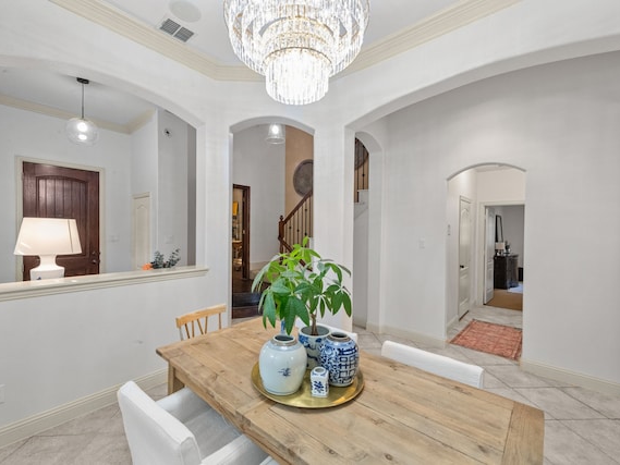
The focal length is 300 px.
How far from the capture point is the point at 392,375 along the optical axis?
144cm

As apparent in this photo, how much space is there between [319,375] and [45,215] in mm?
4938

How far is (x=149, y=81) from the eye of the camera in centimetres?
263

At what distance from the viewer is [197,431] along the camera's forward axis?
1.43 meters

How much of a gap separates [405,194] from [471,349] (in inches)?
82.7

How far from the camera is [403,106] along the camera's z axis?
2.88 metres

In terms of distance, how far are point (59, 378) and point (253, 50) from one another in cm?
263

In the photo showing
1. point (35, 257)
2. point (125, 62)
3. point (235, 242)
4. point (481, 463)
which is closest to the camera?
point (481, 463)

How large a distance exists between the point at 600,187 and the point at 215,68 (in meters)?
3.89

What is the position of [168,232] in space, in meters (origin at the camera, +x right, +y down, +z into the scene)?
(-2.12, 0.00, 4.41)

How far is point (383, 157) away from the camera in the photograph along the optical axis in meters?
4.17

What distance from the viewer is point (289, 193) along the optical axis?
7731mm

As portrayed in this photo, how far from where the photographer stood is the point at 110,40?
237cm

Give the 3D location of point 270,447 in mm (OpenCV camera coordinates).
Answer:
(-137, 746, 1034)

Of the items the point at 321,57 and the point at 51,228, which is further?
the point at 51,228

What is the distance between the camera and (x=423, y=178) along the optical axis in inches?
153

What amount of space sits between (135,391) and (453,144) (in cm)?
384

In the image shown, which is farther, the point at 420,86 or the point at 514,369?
the point at 514,369

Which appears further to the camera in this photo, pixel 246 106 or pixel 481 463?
pixel 246 106

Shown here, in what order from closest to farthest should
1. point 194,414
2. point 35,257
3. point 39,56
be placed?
point 194,414 < point 39,56 < point 35,257

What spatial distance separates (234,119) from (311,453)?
307 centimetres

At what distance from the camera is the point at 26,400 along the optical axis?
199 cm

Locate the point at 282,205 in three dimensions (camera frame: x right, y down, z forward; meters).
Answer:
(-0.72, -0.72, 7.80)
